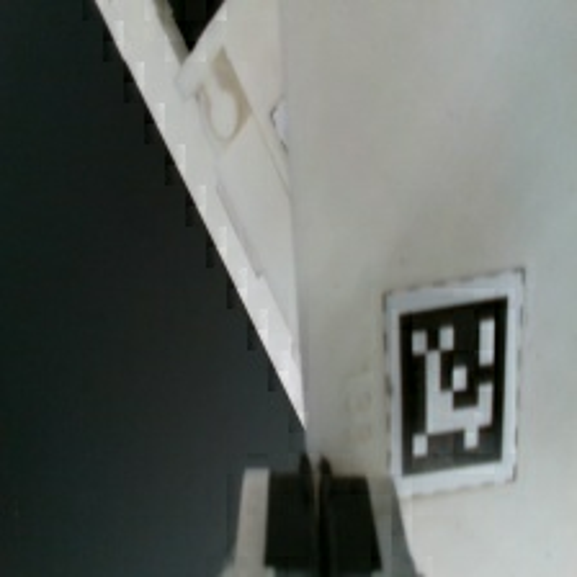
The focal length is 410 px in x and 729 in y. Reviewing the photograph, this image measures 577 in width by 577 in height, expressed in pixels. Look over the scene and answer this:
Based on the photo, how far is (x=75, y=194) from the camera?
0.232 meters

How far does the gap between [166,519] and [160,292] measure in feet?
0.296

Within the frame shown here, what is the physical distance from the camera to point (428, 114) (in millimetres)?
65

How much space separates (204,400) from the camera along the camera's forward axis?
0.843 feet

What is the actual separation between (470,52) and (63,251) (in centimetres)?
23.4

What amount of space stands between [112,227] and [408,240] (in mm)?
211

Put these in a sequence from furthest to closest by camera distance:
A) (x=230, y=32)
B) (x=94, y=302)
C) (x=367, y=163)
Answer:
1. (x=94, y=302)
2. (x=230, y=32)
3. (x=367, y=163)

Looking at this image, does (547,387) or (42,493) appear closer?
(547,387)

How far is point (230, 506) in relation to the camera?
271mm

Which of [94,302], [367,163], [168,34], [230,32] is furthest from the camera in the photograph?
[94,302]

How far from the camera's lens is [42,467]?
0.865 ft

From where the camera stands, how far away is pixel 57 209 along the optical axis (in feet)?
0.766

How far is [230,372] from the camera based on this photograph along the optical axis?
25.2cm

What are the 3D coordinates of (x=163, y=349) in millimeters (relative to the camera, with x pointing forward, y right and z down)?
(250, -79, 23)

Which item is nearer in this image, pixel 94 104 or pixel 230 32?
pixel 230 32

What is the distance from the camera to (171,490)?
26.9 cm

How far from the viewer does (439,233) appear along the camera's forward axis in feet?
0.215

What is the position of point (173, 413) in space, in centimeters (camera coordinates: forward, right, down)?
(25.8, -7.5, 4.6)

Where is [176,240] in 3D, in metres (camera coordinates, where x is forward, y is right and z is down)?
(0.237, -0.068, -0.014)

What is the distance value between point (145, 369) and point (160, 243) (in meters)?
0.048

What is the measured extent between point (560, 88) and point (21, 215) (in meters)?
0.257

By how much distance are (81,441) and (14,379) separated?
0.146ft

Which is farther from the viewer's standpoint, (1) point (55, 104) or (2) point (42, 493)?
(2) point (42, 493)
